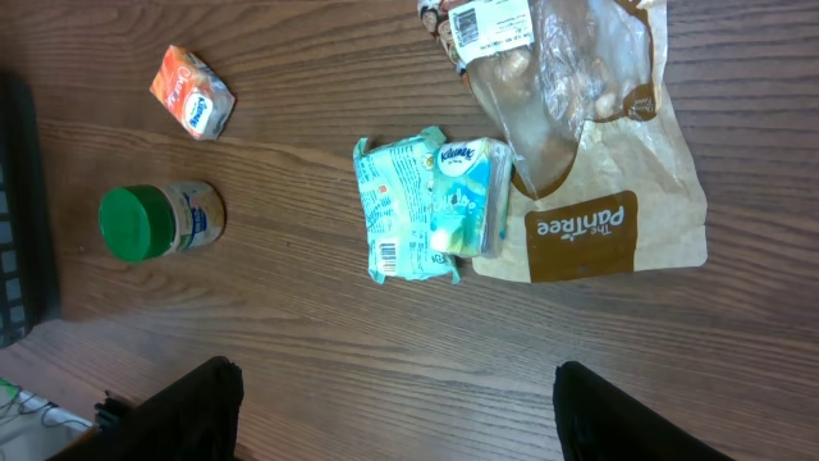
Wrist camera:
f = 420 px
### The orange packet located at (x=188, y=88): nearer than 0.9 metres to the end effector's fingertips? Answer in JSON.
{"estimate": true}

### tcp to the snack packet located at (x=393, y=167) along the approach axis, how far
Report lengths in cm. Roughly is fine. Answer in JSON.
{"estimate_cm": 22}

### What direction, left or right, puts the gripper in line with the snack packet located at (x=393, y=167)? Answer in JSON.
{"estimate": "left"}

